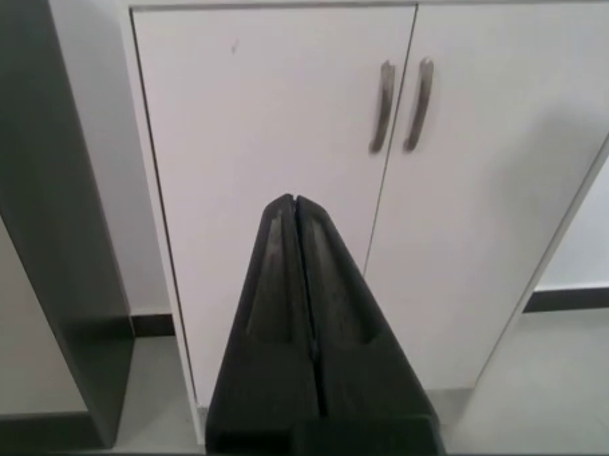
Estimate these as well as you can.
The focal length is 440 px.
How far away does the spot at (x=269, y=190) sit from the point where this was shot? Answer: Approx. 447 millimeters.
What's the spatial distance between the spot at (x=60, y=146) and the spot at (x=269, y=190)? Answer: Approx. 322 millimeters.
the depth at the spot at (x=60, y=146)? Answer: Approx. 560 millimeters.
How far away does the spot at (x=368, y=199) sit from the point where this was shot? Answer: Approx. 480 millimeters.
